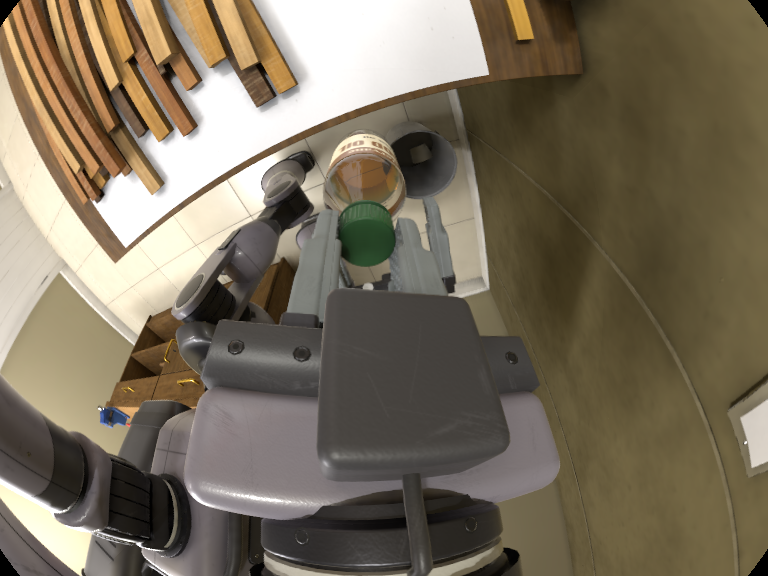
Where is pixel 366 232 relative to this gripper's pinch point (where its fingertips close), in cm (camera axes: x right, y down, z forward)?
(0.2, 0.2, -1.4)

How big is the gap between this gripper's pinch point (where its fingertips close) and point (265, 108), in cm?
23.9

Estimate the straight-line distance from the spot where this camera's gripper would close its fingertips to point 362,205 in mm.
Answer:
17

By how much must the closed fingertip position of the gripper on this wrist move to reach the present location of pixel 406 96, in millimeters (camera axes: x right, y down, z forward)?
(36, -185, 107)

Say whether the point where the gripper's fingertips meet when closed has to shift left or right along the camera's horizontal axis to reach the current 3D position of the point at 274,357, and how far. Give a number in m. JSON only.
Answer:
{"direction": "left", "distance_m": 0.017}

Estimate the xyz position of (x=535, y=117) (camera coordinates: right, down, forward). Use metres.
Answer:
(0.284, -0.320, 0.404)

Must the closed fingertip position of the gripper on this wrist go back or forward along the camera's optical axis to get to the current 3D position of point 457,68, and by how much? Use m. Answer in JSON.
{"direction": "forward", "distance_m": 0.082}

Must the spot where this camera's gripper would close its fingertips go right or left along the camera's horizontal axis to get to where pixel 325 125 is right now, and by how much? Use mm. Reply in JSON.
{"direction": "left", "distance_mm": 57}

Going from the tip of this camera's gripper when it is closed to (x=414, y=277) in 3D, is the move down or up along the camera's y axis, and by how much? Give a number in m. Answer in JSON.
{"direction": "down", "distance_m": 0.026}

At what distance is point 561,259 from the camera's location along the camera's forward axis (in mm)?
515

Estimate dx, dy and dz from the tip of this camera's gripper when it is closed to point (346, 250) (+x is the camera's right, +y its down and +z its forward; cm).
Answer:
(-0.9, 1.0, -0.8)

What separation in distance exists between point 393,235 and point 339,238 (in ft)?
0.092

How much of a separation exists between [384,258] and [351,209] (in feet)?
0.106

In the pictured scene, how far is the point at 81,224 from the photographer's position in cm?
99.5

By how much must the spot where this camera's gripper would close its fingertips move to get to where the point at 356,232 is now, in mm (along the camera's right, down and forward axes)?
(-3, 2, -15)

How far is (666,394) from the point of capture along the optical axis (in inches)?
8.62

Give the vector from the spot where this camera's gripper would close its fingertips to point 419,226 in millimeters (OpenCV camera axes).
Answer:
(178, -261, 1139)

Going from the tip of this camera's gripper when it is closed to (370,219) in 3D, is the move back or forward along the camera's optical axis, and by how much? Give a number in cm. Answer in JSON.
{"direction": "back", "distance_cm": 1.9}

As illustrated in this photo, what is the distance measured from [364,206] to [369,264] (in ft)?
0.106

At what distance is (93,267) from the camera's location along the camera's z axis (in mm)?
1233
